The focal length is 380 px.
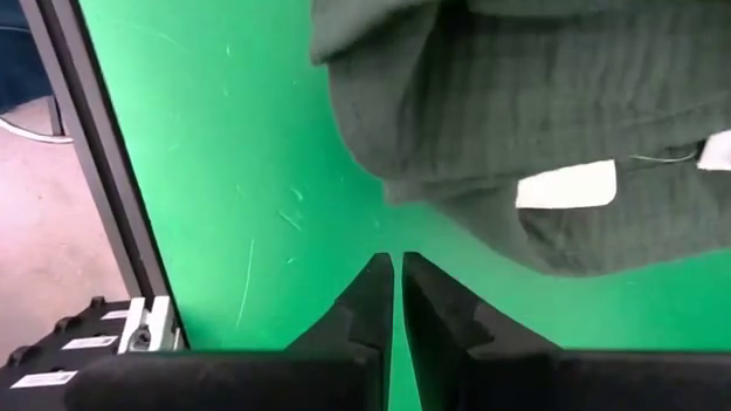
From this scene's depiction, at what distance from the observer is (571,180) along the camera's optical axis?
115 millimetres

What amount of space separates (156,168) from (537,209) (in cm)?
15.1

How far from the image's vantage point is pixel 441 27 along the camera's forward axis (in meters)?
0.105

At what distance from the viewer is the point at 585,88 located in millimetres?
106

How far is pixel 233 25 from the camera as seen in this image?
0.461ft

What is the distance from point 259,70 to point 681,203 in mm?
155

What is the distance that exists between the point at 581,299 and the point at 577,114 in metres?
0.086

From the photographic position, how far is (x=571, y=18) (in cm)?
10.5

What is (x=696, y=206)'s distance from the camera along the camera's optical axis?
0.405 feet

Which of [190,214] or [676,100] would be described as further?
[190,214]

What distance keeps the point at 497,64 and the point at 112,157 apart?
0.156 meters

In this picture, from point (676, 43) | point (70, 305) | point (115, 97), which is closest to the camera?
point (676, 43)

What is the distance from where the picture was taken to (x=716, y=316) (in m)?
0.157

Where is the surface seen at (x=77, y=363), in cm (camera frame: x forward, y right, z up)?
(30.1, -23.2, -12.7)

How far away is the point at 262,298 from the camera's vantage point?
0.566 feet

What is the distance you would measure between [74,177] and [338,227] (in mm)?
1177

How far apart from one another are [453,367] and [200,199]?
0.133 m

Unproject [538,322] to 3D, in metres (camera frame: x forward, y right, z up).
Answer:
(0.163, 0.075, -0.050)

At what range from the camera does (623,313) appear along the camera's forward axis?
158 mm

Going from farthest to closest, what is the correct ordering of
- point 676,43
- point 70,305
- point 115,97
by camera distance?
point 70,305 → point 115,97 → point 676,43

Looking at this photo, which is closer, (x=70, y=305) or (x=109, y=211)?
(x=109, y=211)

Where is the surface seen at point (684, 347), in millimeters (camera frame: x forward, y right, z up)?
(164, 139, -62)
